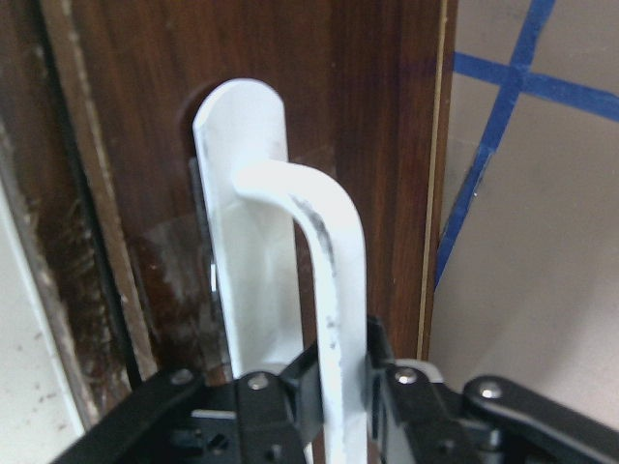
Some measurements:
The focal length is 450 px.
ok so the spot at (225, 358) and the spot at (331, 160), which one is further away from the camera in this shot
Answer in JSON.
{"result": "spot at (331, 160)"}
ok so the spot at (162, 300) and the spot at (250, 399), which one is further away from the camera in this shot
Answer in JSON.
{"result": "spot at (162, 300)"}
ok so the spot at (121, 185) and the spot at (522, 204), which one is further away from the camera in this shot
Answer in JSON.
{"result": "spot at (522, 204)"}
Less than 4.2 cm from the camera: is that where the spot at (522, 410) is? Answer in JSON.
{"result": false}
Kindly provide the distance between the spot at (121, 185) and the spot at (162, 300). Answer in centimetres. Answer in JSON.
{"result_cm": 3.5}
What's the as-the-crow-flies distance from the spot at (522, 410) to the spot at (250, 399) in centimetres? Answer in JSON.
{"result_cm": 5.9}
